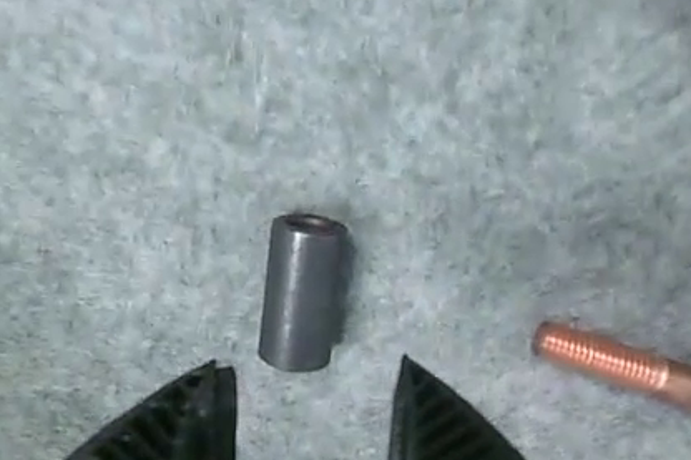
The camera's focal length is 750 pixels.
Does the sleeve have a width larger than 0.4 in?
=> yes
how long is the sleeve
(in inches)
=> ~1.4 in
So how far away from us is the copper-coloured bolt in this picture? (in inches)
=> ~6.8 in
